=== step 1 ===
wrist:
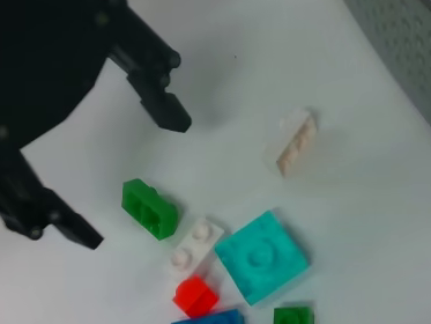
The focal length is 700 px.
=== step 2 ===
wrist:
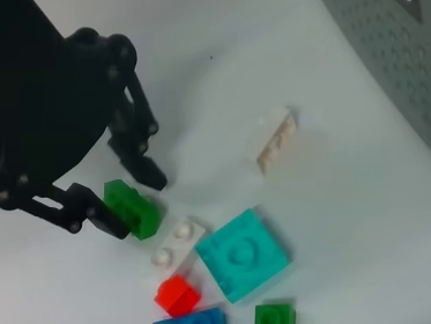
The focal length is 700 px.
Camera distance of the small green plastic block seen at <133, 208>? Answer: Approximately 33.8cm.
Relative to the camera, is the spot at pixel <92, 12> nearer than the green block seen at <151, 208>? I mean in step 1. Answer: Yes.
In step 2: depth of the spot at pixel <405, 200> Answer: Maybe 30.8cm.
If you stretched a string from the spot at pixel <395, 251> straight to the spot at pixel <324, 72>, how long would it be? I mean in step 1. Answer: approx 10.9cm
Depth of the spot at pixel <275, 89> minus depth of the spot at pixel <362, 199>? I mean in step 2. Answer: That's about 4.9cm.
